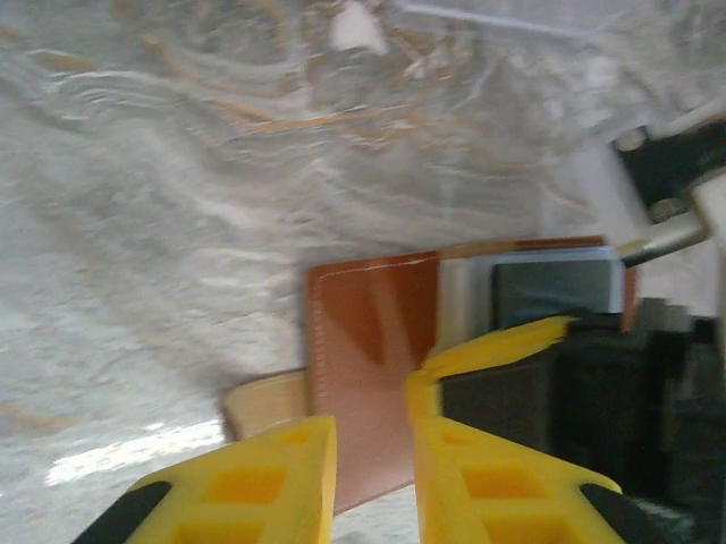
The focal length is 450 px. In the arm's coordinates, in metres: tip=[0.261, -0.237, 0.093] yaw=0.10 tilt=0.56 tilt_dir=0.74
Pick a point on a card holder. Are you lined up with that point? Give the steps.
Card holder: at (369, 323)
Where the gripper would land: (276, 343)
Offset right in the picture ≈ 0.037 m
Offset up in the picture ≈ 0.003 m
Picture right, in the arm's axes = (cos(yaw), sin(yaw)) = (cos(0.10), sin(0.10)) = (0.995, 0.100)
Picture up, in the arm's axes = (-sin(yaw), cos(yaw)) = (-0.100, 0.995)
Move = offset right × picture right + offset up × picture up = 0.037 × (0.995, 0.100) + 0.003 × (-0.100, 0.995) = (0.037, 0.007) m
Target = tip + move = (0.261, -0.237) + (0.037, 0.007) = (0.298, -0.230) m
Length of the move = √(0.037² + 0.007²) = 0.038 m
Lined up (within 0.02 m)? 0.038 ≥ 0.02, so no
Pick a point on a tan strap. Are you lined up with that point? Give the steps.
Tan strap: at (267, 402)
Where the gripper would land: (276, 343)
Offset right in the picture ≈ -0.004 m
Offset up in the picture ≈ -0.023 m
Picture right, in the arm's axes = (cos(yaw), sin(yaw)) = (cos(0.10), sin(0.10)) = (0.995, 0.100)
Picture up, in the arm's axes = (-sin(yaw), cos(yaw)) = (-0.100, 0.995)
Move = offset right × picture right + offset up × picture up = -0.004 × (0.995, 0.100) + (-0.023) × (-0.100, 0.995) = (-0.002, -0.023) m
Target = tip + move = (0.261, -0.237) + (-0.002, -0.023) = (0.259, -0.260) m
Length of the move = √((-0.002)² + (-0.023)²) = 0.023 m
Lined up (within 0.02 m)? 0.023 ≥ 0.02, so no
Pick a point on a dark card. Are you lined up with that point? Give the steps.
Dark card: at (556, 289)
Where the gripper would land: (276, 343)
Offset right in the picture ≈ 0.123 m
Offset up in the picture ≈ 0.013 m
Picture right, in the arm's axes = (cos(yaw), sin(yaw)) = (cos(0.10), sin(0.10)) = (0.995, 0.100)
Picture up, in the arm's axes = (-sin(yaw), cos(yaw)) = (-0.100, 0.995)
Move = offset right × picture right + offset up × picture up = 0.123 × (0.995, 0.100) + 0.013 × (-0.100, 0.995) = (0.121, 0.025) m
Target = tip + move = (0.261, -0.237) + (0.121, 0.025) = (0.382, -0.212) m
Length of the move = √(0.121² + 0.025²) = 0.124 m
Lined up (within 0.02 m)? 0.124 ≥ 0.02, so no
